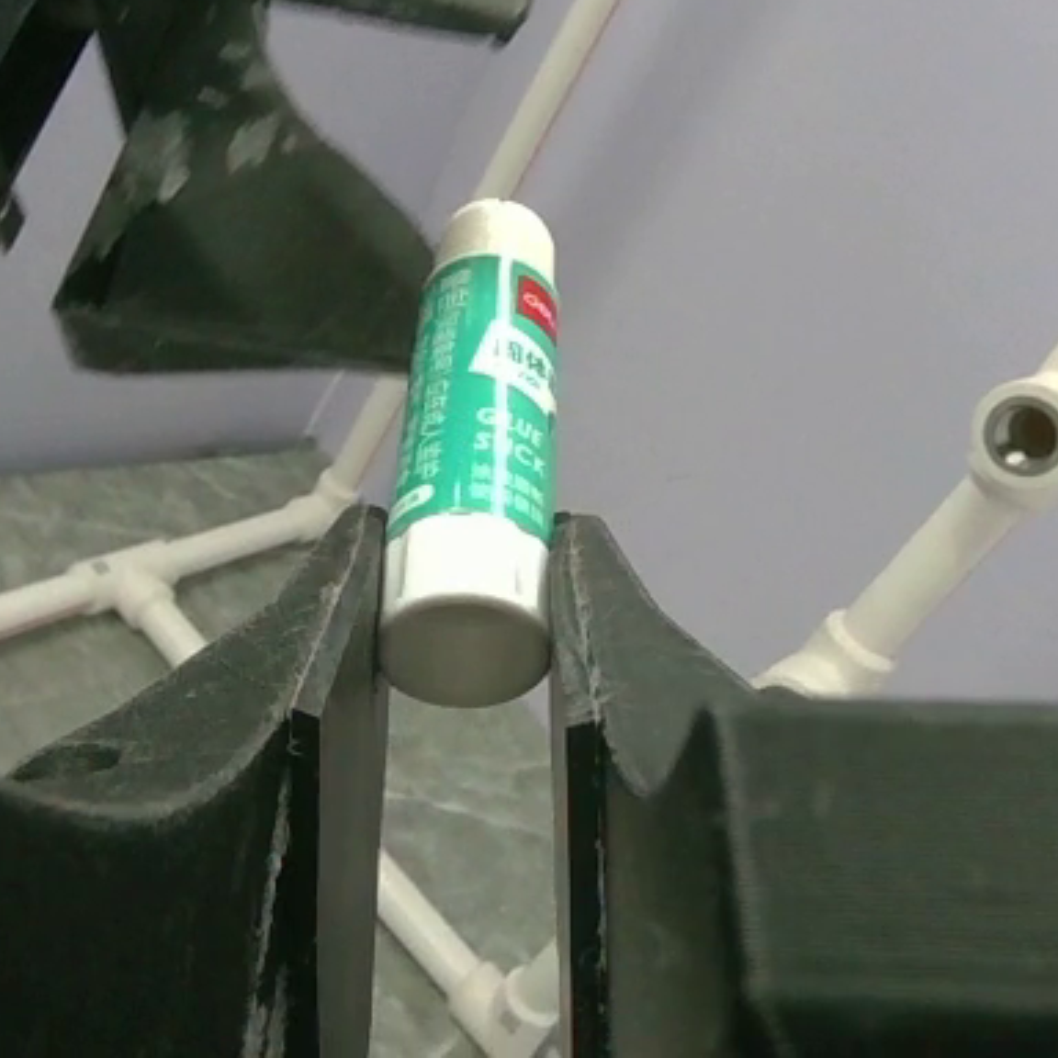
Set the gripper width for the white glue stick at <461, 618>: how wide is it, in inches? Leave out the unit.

0.7

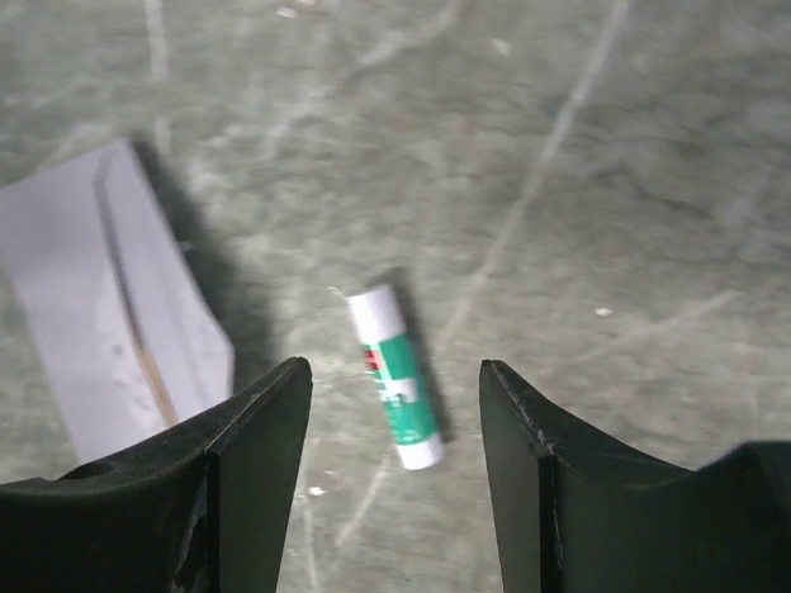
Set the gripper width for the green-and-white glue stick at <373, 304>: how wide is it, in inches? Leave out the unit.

0.7

